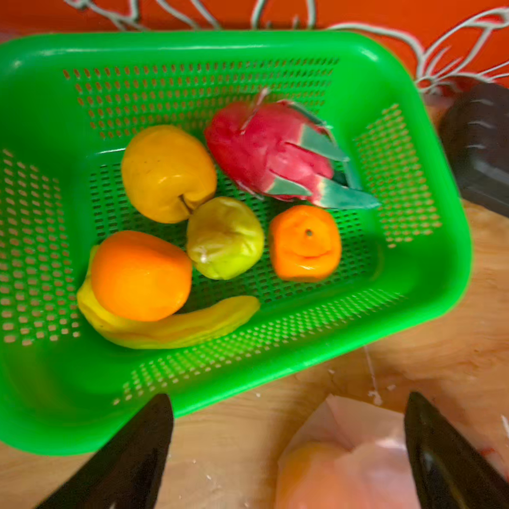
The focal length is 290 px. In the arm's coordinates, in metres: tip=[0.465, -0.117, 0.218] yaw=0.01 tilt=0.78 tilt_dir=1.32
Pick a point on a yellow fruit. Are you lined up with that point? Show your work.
Yellow fruit: at (168, 166)
Spot straight below the gripper: (246, 371)
Gap right in the picture: about -0.066 m
Gap up in the picture: about 0.145 m
Picture right, in the arm's axes = (cos(yaw), sin(yaw)) = (cos(0.01), sin(0.01)) = (1.000, 0.010)
Picture up, in the arm's axes = (-sin(yaw), cos(yaw)) = (-0.010, 1.000)
Move = gap right * picture right + gap up * picture up = -0.066 * (1.000, 0.010) + 0.145 * (-0.010, 1.000) = (-0.067, 0.144) m
Goal = tip + move = (0.465, -0.117) + (-0.067, 0.144) = (0.398, 0.027) m
Length of the move = sqrt((-0.067)^2 + 0.144^2) = 0.159 m
Lined up (within 0.02 m)? 0.159 >= 0.02, so no
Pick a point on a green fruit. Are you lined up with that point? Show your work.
Green fruit: at (225, 230)
Spot straight below the gripper: (246, 371)
Gap right in the picture: about -0.017 m
Gap up in the picture: about 0.101 m
Picture right, in the arm's axes = (cos(yaw), sin(yaw)) = (cos(0.01), sin(0.01)) = (1.000, 0.010)
Picture up, in the arm's axes = (-sin(yaw), cos(yaw)) = (-0.010, 1.000)
Move = gap right * picture right + gap up * picture up = -0.017 * (1.000, 0.010) + 0.101 * (-0.010, 1.000) = (-0.018, 0.101) m
Goal = tip + move = (0.465, -0.117) + (-0.018, 0.101) = (0.447, -0.016) m
Length of the move = sqrt((-0.018)^2 + 0.101^2) = 0.103 m
Lined up (within 0.02 m)? 0.103 >= 0.02, so no
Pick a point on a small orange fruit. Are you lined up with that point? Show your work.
Small orange fruit: at (140, 267)
Spot straight below the gripper: (246, 371)
Gap right in the picture: about -0.076 m
Gap up in the picture: about 0.067 m
Picture right, in the arm's axes = (cos(yaw), sin(yaw)) = (cos(0.01), sin(0.01)) = (1.000, 0.010)
Picture up, in the arm's axes = (-sin(yaw), cos(yaw)) = (-0.010, 1.000)
Move = gap right * picture right + gap up * picture up = -0.076 * (1.000, 0.010) + 0.067 * (-0.010, 1.000) = (-0.077, 0.066) m
Goal = tip + move = (0.465, -0.117) + (-0.077, 0.066) = (0.388, -0.051) m
Length of the move = sqrt((-0.077)^2 + 0.066^2) = 0.101 m
Lined up (within 0.02 m)? 0.101 >= 0.02, so no
